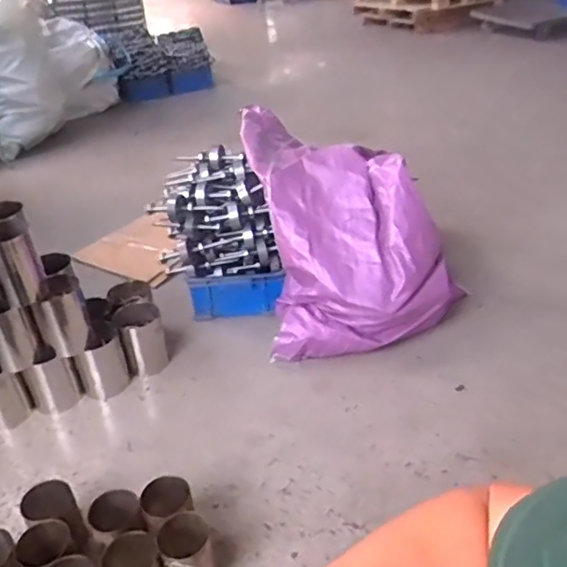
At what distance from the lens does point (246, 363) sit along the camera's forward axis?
158.5 centimetres

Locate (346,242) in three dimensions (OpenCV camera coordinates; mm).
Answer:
(162, -104, 1482)

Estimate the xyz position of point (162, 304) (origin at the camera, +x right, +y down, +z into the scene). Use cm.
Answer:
(-39.4, 6.8, 188.3)

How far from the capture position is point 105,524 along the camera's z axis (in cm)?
102.2

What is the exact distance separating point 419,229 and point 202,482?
78.7cm

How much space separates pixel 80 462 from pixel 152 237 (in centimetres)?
114.5

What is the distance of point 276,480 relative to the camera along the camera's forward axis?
1213 mm

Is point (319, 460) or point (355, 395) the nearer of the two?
point (319, 460)

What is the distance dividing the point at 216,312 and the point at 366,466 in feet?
2.289

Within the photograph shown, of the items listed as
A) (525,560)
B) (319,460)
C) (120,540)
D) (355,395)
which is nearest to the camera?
(525,560)

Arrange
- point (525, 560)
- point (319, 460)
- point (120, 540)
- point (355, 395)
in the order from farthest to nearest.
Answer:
point (355, 395)
point (319, 460)
point (120, 540)
point (525, 560)

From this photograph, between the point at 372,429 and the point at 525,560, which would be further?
the point at 372,429

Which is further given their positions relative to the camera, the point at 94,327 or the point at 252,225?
the point at 252,225

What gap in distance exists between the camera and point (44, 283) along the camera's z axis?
1324mm

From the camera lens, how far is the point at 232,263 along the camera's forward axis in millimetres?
1674

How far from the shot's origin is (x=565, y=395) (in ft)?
4.634

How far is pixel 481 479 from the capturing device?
1.185m

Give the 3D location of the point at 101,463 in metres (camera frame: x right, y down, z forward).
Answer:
(-0.406, 0.400, 1.285)

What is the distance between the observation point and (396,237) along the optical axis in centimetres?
144.0

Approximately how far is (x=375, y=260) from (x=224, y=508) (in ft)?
2.255

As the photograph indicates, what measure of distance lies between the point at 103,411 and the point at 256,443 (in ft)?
1.499

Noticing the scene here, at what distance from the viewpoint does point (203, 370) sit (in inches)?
60.37

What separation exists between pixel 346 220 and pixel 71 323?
0.729 metres
